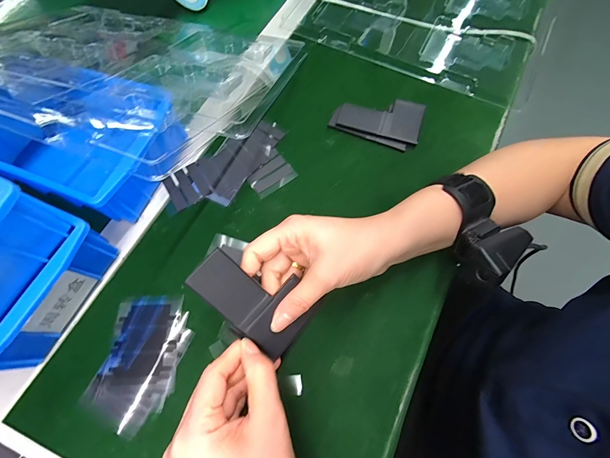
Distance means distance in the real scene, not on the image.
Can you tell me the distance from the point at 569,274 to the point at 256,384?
14.39 inches

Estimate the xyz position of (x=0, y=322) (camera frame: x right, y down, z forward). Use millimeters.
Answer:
(-227, 69, 222)

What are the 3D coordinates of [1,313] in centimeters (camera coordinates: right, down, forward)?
(-22.6, 6.3, 22.2)

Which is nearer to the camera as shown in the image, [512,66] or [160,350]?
[160,350]

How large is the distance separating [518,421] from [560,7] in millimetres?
571

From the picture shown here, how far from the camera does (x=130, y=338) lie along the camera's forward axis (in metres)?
0.279

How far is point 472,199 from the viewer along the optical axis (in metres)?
0.240

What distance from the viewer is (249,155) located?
34.7 cm

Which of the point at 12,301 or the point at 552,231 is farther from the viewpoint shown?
the point at 552,231

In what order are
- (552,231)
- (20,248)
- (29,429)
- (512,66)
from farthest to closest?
(512,66) → (552,231) → (29,429) → (20,248)

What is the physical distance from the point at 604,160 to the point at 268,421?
1.084 ft

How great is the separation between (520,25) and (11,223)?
2.311 feet

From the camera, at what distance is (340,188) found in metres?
0.331

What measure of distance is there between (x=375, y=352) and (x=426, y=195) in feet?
0.475

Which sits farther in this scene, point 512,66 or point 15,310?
point 512,66

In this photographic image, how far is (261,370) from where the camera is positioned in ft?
0.661

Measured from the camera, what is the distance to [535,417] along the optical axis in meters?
0.189

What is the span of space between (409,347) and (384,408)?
55 mm

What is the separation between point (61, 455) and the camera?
0.245 metres

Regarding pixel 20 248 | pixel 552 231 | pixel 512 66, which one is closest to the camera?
pixel 20 248

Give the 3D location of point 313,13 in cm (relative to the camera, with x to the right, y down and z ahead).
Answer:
(1.2, -30.7, 42.6)

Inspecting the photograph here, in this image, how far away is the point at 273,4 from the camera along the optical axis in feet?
1.567

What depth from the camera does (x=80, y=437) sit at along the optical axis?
25.0 cm
